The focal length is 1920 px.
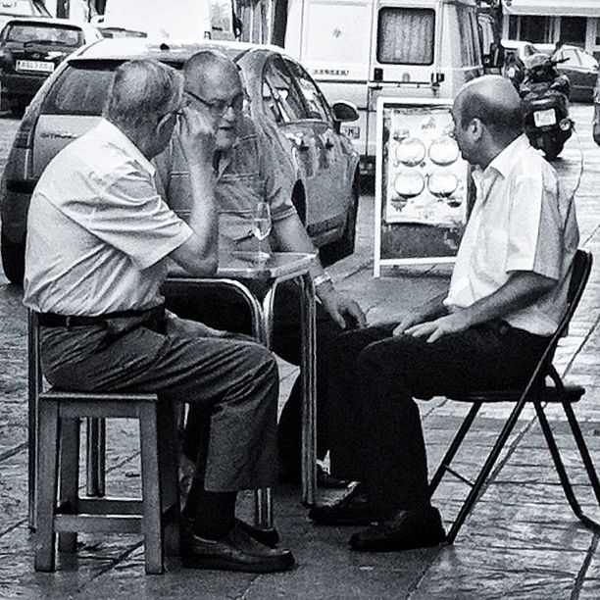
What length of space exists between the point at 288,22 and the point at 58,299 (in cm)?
1670

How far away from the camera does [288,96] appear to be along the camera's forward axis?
546 inches

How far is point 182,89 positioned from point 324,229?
8826 mm

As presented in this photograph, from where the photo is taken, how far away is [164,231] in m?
5.62

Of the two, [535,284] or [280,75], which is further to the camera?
[280,75]

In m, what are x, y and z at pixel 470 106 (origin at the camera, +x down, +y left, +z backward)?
(-0.64, -0.56, -6.31)

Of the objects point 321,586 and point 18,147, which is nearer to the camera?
point 321,586

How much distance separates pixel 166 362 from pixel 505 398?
117cm

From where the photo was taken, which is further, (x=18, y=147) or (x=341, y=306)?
(x=18, y=147)

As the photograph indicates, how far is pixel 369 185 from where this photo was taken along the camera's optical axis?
872 inches

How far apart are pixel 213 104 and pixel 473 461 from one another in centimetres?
199

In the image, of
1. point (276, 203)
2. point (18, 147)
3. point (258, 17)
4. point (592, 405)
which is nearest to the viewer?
point (276, 203)

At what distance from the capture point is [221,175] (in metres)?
6.80

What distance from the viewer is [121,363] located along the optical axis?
570cm

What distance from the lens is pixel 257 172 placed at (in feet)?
22.7

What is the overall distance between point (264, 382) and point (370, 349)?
554mm

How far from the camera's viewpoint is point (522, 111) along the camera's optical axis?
6379 millimetres

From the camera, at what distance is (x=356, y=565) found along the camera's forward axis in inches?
235

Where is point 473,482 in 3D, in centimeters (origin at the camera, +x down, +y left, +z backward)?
(68, -64, -712)

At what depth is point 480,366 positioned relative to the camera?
6.21 metres

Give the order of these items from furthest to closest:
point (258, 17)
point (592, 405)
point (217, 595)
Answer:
point (258, 17), point (592, 405), point (217, 595)

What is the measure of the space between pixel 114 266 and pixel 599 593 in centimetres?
173

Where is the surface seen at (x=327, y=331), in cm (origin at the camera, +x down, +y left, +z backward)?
(11, -10, -689)
